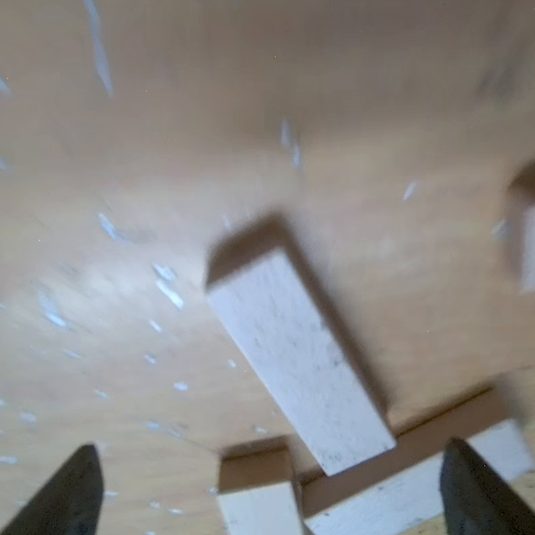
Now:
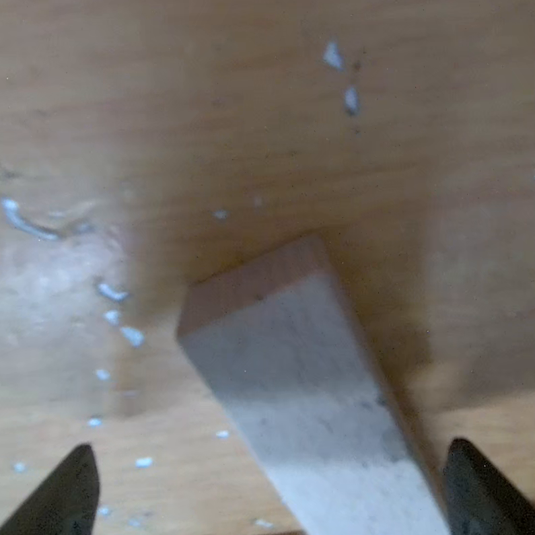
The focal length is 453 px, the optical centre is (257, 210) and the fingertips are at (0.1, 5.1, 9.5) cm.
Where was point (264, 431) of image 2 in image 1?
[257, 348]
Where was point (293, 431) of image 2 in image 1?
[273, 347]
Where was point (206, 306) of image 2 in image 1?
[221, 275]
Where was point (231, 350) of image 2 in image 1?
[234, 299]
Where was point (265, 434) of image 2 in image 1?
[257, 350]
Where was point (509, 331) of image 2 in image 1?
[403, 287]
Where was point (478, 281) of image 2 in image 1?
[380, 257]
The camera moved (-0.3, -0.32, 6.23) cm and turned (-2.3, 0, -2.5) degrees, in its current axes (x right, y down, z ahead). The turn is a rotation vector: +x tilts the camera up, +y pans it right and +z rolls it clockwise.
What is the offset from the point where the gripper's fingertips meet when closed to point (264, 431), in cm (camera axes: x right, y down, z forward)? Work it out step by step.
Match in image 1: (257, 348)
Lens distortion: small
Without the rotation = (257, 348) rotated by (2.3, 0, 2.5) degrees = (251, 328)
Disparity in y = 328 - 431 = -103 px
Pixels from centre = 328 - 210 = 118 px
Depth = (focal length * move down - pixels from centre * move ahead) / disparity = (453 * (-0.32) - 118 * 6.23) / (-103) = (-144.96 - 735.14) / (-103) = -880.1 / (-103) = 8.5 cm
Right of the camera ≈ 0.1 cm
Down from the camera ≈ 3.9 cm
Offset = (right, down, depth) - fingertips = (0.1, 3.9, 8.5) - (0.1, 5.1, 9.5) = (0.0, -1.2, -1.0) cm
If I closed now, would that point be between the fingertips? maybe
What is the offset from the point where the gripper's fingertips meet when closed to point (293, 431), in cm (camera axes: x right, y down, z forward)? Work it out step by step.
Match in image 1: (273, 347)
Lens distortion: small
Without the rotation = (273, 347) rotated by (2.3, 0, 2.5) degrees = (267, 328)
Disparity in y = 328 - 431 = -103 px
Pixels from centre = 328 - 210 = 118 px
Depth = (focal length * move down - pixels from centre * move ahead) / disparity = (453 * (-0.32) - 118 * 6.23) / (-103) = (-144.96 - 735.14) / (-103) = -880.1 / (-103) = 8.5 cm
Right of the camera ≈ 0.7 cm
Down from the camera ≈ 3.9 cm
Offset = (right, down, depth) - fingertips = (0.7, 3.9, 8.5) - (0.1, 5.1, 9.5) = (0.6, -1.2, -1.0) cm
If I closed now, would that point be between the fingertips? maybe
